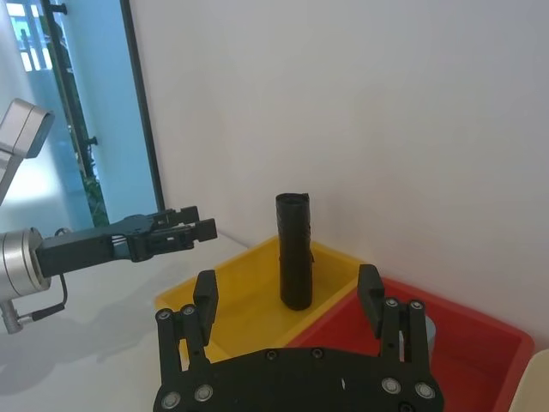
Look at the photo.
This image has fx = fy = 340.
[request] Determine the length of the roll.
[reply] 16.2 centimetres
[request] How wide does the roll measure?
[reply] 4.2 centimetres
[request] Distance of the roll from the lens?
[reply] 43.8 centimetres
